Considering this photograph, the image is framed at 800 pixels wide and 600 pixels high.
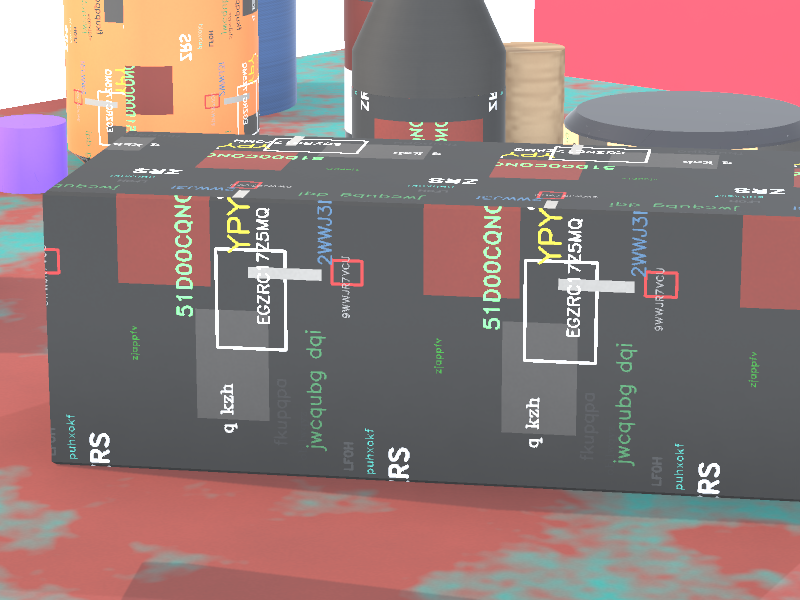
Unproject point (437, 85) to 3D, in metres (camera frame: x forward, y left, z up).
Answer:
(0.728, -0.011, 0.061)

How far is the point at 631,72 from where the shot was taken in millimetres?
1306

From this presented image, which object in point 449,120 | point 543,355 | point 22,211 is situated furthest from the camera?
point 22,211

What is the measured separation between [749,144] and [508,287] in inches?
10.49

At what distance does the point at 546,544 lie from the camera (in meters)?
0.554

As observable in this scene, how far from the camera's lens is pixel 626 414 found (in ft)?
1.908

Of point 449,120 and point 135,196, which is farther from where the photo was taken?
point 449,120

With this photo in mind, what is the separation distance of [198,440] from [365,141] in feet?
0.315

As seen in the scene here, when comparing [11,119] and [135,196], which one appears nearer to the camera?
[135,196]

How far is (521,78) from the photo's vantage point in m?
0.952

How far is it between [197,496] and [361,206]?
7.6 centimetres

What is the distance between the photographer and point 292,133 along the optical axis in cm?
100.8

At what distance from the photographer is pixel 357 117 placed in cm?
74.4

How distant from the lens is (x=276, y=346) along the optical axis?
59.1 cm

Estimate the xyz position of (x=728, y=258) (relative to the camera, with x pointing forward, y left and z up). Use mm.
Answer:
(569, -73, 9)

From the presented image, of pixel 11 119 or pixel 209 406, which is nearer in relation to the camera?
pixel 209 406

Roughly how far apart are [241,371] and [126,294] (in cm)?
3.2

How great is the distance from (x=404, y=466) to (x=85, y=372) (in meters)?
0.078

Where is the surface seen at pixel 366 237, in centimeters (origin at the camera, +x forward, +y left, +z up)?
(58.1, 0.8, 1.4)

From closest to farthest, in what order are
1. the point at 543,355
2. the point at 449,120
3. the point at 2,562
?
the point at 2,562 → the point at 543,355 → the point at 449,120

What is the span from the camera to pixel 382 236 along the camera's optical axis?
58.0 centimetres

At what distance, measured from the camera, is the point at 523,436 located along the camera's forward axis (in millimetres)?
587

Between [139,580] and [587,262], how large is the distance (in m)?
0.124
